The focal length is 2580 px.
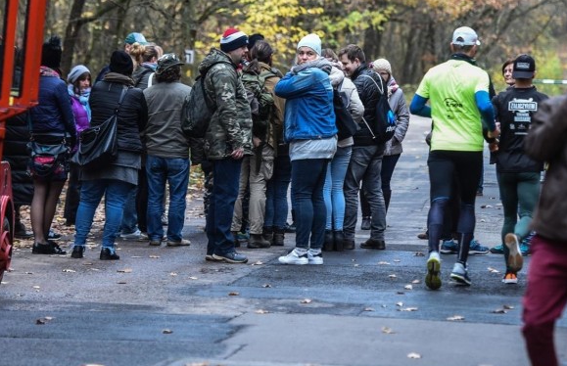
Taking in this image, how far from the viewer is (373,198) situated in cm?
2702

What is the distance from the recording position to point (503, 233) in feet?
76.3

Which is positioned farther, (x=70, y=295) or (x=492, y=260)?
(x=492, y=260)

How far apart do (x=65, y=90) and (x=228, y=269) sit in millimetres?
2894

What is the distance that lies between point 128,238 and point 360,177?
2.94 metres

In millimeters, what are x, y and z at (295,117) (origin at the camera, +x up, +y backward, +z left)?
(590, -23411, -106)

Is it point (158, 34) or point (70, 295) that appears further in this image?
point (158, 34)

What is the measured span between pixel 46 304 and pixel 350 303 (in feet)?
7.50

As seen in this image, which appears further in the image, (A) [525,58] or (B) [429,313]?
(A) [525,58]

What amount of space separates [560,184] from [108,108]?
45.9 feet

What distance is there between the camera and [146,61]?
27316mm

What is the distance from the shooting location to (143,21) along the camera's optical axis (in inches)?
1964

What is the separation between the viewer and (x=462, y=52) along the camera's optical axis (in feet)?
69.3

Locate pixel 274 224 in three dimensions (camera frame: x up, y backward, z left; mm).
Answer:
(-432, -26821, 91)

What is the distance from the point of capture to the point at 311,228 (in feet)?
79.4

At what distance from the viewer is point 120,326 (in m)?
17.5

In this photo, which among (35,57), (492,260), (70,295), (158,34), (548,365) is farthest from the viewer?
(158,34)

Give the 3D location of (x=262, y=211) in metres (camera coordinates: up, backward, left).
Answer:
(-0.30, -26.63, 0.21)

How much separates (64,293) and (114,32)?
28.1 m

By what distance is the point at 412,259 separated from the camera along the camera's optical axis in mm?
24855

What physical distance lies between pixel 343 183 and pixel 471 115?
5.51 meters

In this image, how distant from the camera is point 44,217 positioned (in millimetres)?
25701

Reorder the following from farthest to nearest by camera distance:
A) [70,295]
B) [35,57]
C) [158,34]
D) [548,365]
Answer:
1. [158,34]
2. [70,295]
3. [35,57]
4. [548,365]
